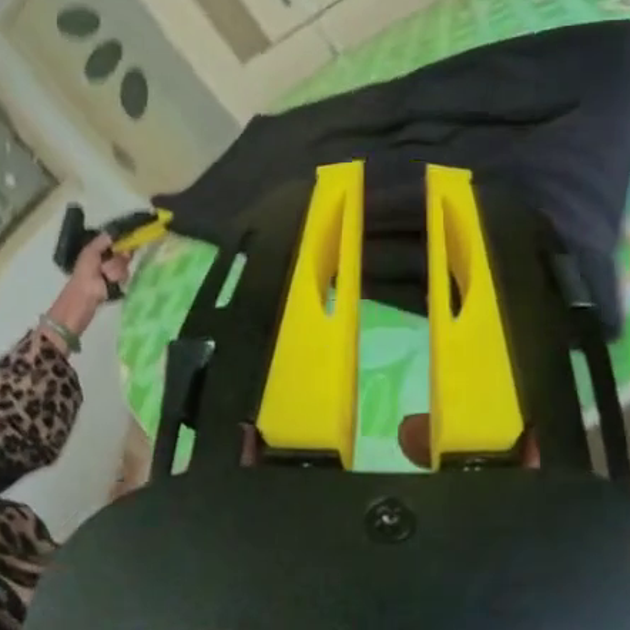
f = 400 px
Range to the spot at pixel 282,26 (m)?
I'd say 1.147 metres.
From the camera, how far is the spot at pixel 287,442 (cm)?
I'd say 7.0 centimetres.
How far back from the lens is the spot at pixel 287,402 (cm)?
Roughly 7.3 centimetres from the viewpoint.
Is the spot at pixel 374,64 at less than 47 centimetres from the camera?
no
